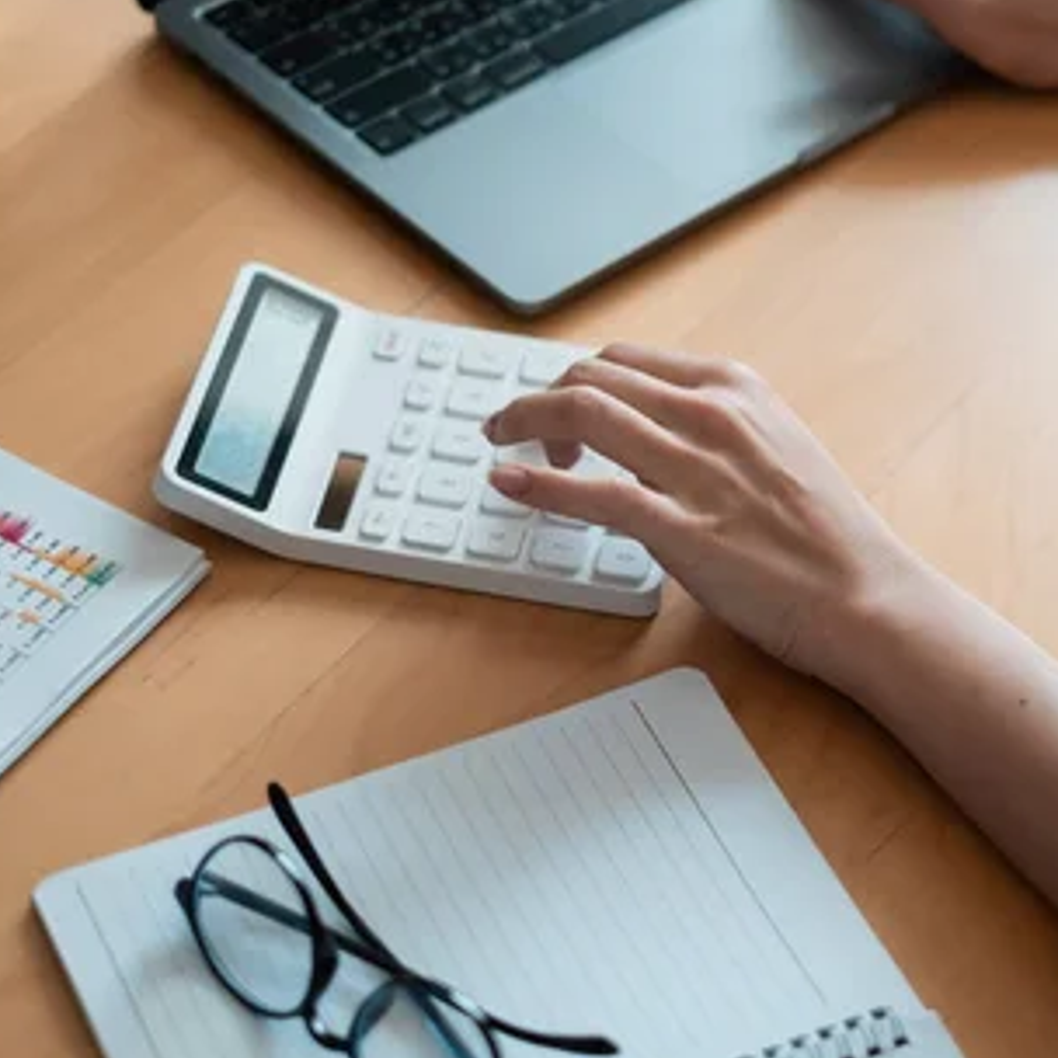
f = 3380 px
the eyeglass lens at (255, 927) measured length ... 2.1 in
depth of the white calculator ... 44.2 in
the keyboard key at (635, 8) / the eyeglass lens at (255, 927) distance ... 16.8 in
